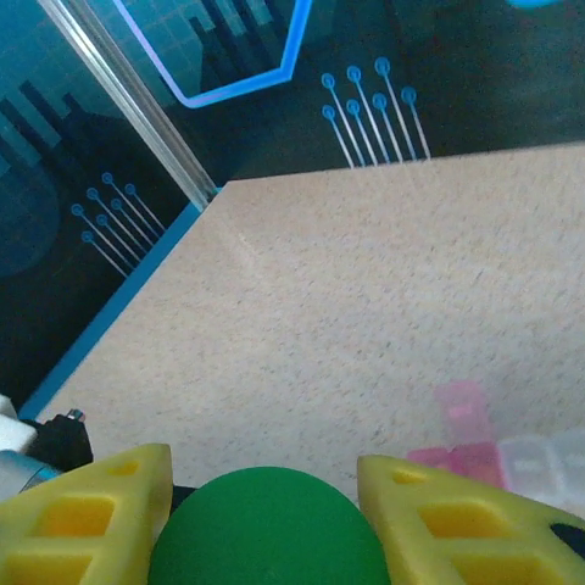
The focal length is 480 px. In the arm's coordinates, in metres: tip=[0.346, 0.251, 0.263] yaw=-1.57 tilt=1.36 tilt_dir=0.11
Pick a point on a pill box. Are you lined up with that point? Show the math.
Pill box: pixel (529, 457)
Spot straight below the gripper: below the image
Gap right in the image ≈ 0.057 m
Gap up in the image ≈ 0.106 m
Image right, in the arm's axes = (cos(yaw), sin(yaw)) = (cos(-1.57), sin(-1.57)) = (0.001, -1.000)
Image up, in the arm's axes = (-sin(yaw), cos(yaw)) = (1.000, 0.001)
Move = gap right * image right + gap up * image up = 0.057 * (0.001, -1.000) + 0.106 * (1.000, 0.001) = (0.106, -0.057) m
Target = tip + move = (0.346, 0.251) + (0.106, -0.057) = (0.452, 0.194) m
Distance to move = sqrt(0.106^2 + (-0.057)^2) = 0.120 m
Lined up (within 0.02 m)? 0.120 >= 0.02, so no
